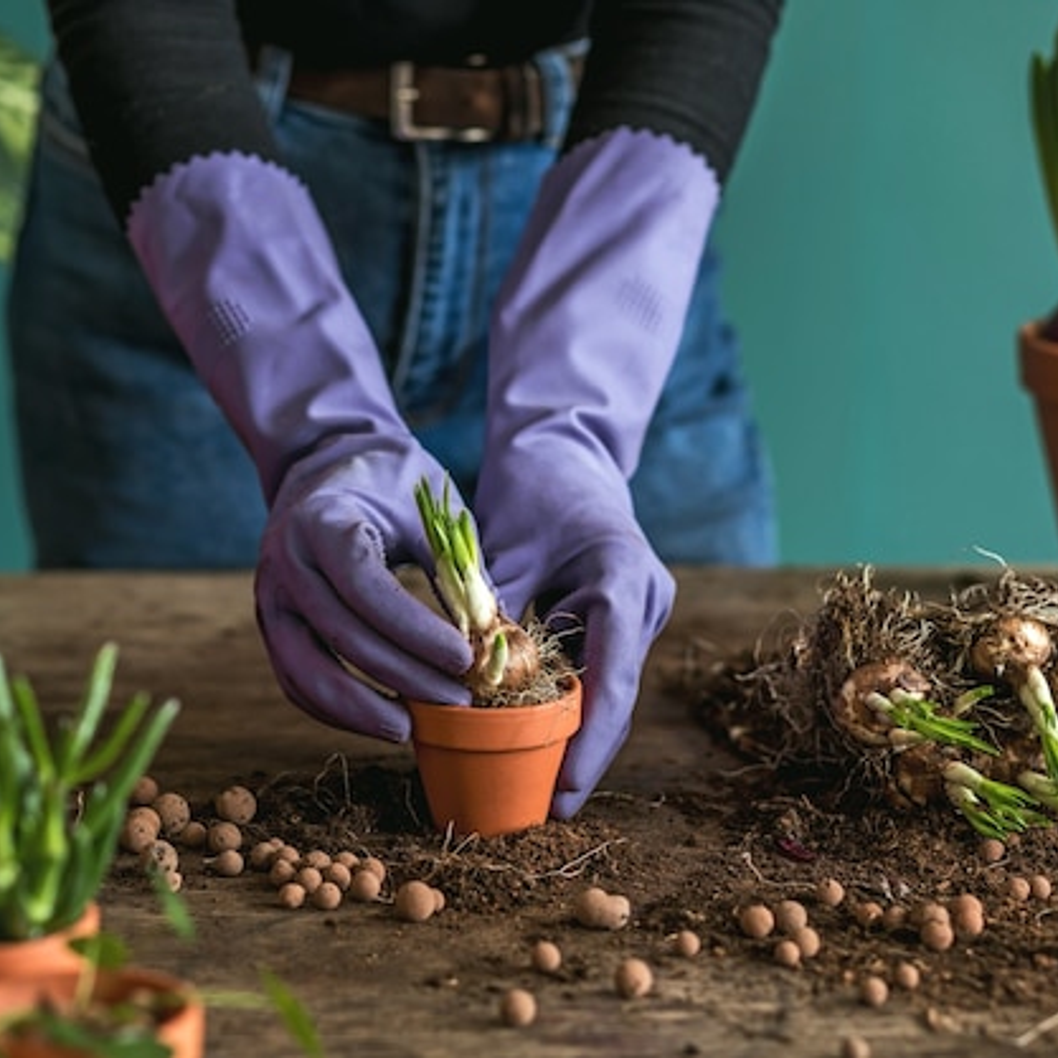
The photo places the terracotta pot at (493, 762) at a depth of 1.19 meters.
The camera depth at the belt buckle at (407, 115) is 1.63 meters.
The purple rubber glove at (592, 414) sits 1.39 meters from the camera.
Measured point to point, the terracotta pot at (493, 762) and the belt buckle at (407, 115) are 0.53 meters apart.
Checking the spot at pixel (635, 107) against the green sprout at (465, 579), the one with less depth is the green sprout at (465, 579).
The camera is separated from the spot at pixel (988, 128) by 2.28 meters.
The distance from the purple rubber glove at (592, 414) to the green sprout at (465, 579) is 0.20 meters.
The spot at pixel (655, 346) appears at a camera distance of 1.43 meters.
